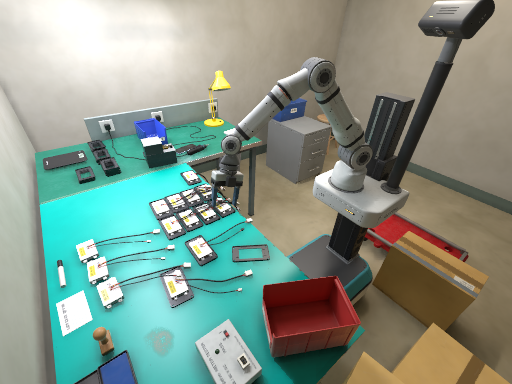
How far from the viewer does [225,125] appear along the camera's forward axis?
212.3 centimetres

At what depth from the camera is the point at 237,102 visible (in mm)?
2755

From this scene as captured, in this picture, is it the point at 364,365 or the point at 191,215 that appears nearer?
the point at 364,365

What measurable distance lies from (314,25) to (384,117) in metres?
2.444

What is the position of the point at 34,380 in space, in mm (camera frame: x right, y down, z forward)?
(-534, 455, 594)

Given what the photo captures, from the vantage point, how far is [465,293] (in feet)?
4.153

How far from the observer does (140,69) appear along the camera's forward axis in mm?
2034

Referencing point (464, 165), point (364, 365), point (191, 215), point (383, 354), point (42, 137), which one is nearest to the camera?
point (364, 365)

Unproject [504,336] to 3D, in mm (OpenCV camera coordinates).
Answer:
(1497, 871, 1483)

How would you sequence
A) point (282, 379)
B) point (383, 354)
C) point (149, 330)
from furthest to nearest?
1. point (383, 354)
2. point (149, 330)
3. point (282, 379)

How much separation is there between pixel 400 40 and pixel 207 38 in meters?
2.112

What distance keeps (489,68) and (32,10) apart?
359.1 centimetres

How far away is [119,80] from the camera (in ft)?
6.500

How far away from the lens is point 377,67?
9.844 feet

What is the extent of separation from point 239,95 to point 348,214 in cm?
210.6

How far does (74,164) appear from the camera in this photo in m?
1.501

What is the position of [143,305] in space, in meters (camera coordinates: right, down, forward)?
(-0.362, 0.365, 0.791)

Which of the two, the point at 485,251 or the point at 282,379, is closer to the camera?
the point at 282,379

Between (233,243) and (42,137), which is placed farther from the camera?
(42,137)

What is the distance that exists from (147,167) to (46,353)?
39.48 inches

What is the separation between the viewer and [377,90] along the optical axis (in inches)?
121.63

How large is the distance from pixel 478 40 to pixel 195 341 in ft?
10.617

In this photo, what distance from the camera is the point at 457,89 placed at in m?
2.473
